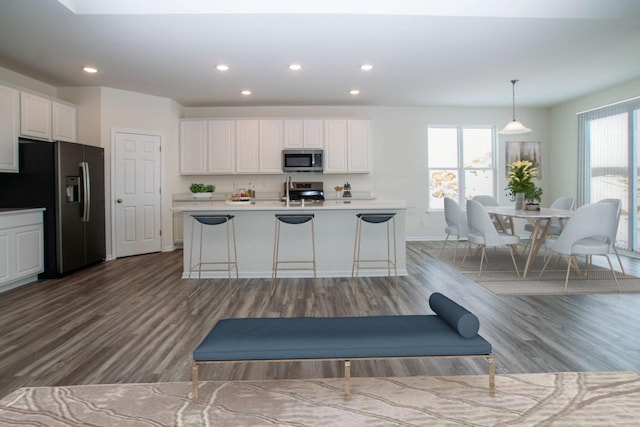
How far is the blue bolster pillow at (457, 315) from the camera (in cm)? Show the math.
Edge pixels: (430, 294), (477, 334)
Real span: about 32.9 cm
Apparent span = sqrt((477 - 430)^2 + (334 - 294)^2) = 62 px
Focal length: about 380 px
Depth = focal length * real span / apparent span = 380 * 32.9 / 62 = 201.6 cm
